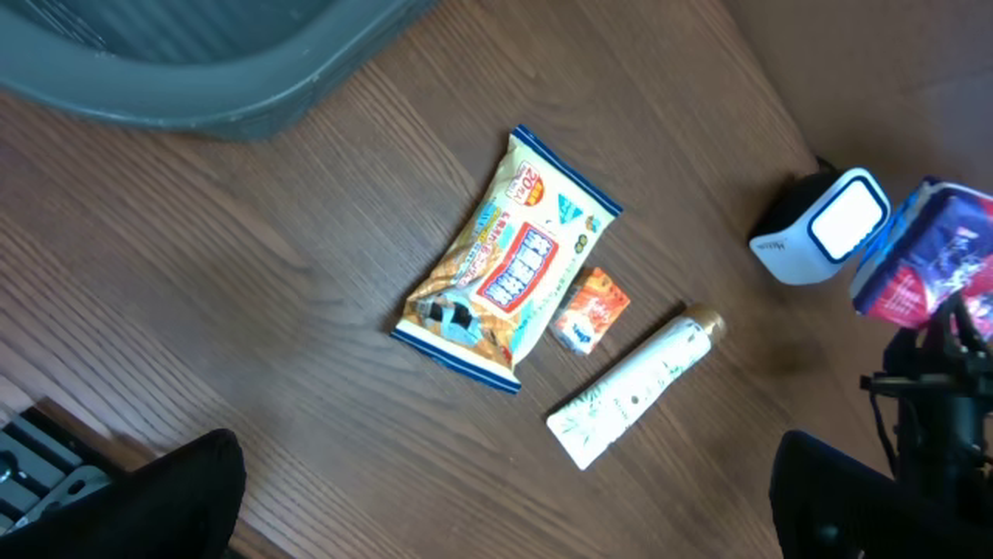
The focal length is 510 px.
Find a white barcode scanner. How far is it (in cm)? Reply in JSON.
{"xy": [829, 215], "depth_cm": 55.0}
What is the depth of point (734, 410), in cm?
60.5
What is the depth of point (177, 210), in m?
0.386
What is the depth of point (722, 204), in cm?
58.7
